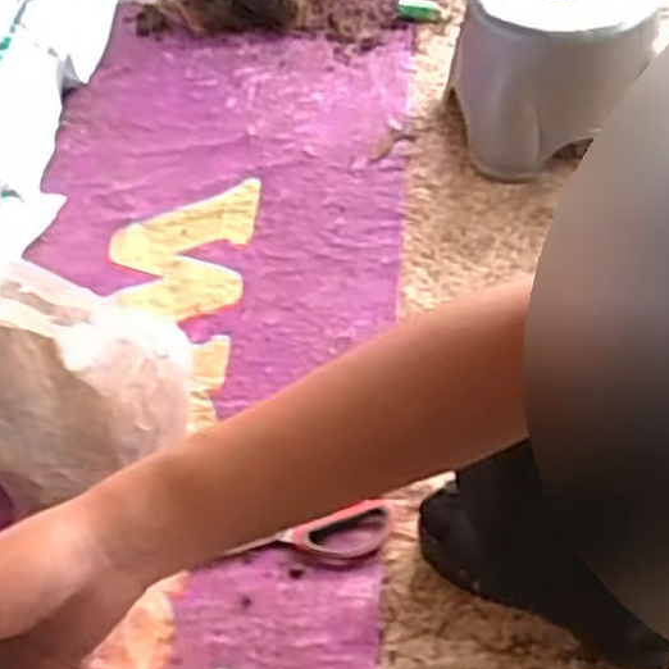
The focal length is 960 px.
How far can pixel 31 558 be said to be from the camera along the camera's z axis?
37.1 cm

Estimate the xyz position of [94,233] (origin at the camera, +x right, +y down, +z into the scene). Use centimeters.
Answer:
(-28.6, -12.0, 114.4)

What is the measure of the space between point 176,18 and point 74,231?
393mm

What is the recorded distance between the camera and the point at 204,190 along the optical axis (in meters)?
1.156

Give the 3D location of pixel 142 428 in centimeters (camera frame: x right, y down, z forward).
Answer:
(-16.6, 8.1, 82.9)

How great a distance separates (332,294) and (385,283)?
58mm

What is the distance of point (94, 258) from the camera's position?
112.1 centimetres

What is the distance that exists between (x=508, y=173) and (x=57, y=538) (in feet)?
2.683

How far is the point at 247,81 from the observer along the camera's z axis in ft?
4.189

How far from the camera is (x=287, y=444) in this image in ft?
1.270

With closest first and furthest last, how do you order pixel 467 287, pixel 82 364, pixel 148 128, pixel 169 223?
pixel 82 364 → pixel 467 287 → pixel 169 223 → pixel 148 128

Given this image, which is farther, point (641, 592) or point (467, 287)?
point (467, 287)

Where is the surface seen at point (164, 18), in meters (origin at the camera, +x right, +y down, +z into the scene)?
(-0.242, -0.450, 1.367)

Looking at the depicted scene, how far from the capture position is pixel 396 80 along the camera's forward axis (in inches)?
48.55

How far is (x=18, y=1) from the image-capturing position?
1.179 m

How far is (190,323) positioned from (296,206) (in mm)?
195

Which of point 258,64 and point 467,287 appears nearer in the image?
point 467,287

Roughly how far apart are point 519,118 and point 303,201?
10.36 inches

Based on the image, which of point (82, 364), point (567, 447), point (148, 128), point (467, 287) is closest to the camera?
point (567, 447)

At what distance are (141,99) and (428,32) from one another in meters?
0.395

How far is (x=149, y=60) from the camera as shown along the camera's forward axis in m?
1.322

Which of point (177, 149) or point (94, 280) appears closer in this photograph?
point (94, 280)

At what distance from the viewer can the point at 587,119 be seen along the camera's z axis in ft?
3.392
